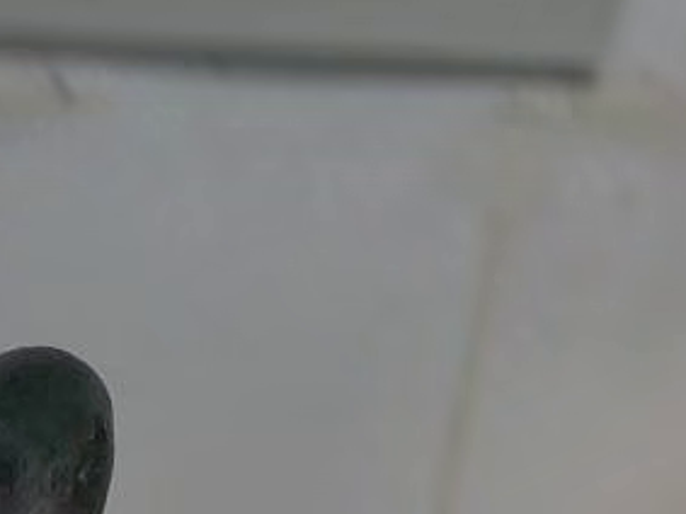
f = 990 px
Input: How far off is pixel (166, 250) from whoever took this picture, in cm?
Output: It's roughly 37.8cm from the lens.
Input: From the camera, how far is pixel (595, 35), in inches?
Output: Depth: 15.5in.
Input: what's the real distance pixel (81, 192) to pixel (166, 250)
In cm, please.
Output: About 4.0cm apart.
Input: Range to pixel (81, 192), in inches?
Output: Depth: 14.1in.
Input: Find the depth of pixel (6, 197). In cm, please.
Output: It's 35.0cm away.
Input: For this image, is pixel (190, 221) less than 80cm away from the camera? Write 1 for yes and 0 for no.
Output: 1
